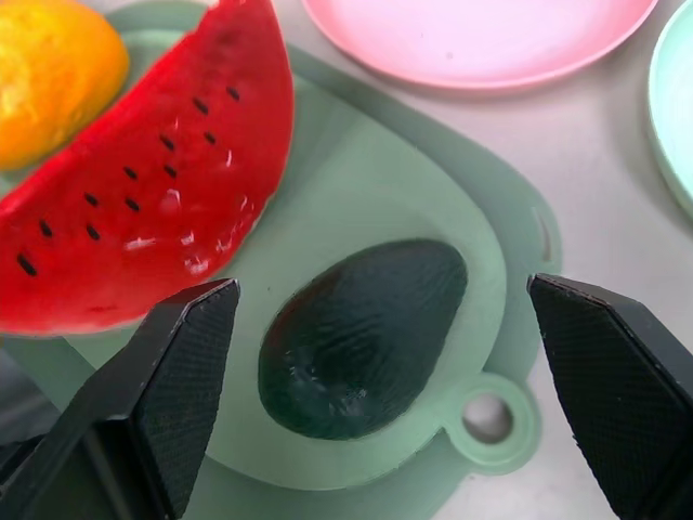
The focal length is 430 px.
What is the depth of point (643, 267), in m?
0.188
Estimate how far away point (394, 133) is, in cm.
22.1
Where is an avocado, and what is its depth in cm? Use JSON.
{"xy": [363, 336], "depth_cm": 13.9}
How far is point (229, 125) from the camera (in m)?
0.173
